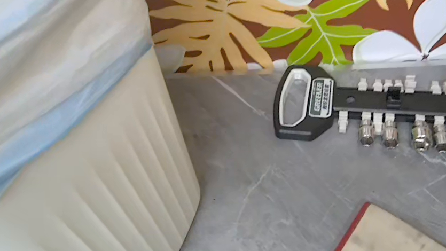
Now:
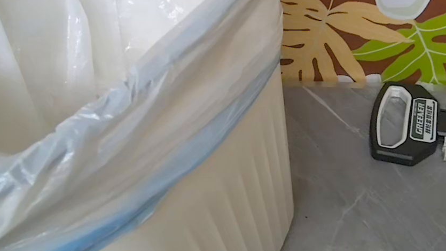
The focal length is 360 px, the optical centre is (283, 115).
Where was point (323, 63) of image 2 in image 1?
[231, 52]
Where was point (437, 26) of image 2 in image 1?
[329, 10]
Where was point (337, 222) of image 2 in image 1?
[243, 200]
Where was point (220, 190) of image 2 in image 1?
[89, 175]
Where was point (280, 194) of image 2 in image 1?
[174, 177]
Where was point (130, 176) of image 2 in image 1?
out of view
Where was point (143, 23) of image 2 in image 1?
hidden
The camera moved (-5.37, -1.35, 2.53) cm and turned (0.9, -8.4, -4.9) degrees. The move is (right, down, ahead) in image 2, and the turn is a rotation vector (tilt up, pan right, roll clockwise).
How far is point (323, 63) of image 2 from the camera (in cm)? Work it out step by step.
Match in image 1: (231, 52)
Lens distortion: small
Without the rotation = (231, 52) rotated by (-0.9, 8.4, 4.9) degrees = (289, 56)
Disparity in x = 289 − 323 = -34 px
Pixels from centre = 289 − 283 = 6 px
Depth = (focal length × move right − pixels from centre × move ahead) ÷ disparity = (360 × (-5.37) − 6 × 2.53) ÷ (-34) = (-1933.2 − 15.18) ÷ (-34) = -1948.38 ÷ (-34) = 57.3 cm
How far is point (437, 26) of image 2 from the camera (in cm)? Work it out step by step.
Match in image 1: (329, 10)
Lens distortion: small, but non-square pixels can throw off triangulation
Depth by eye ≈ 49.2 cm
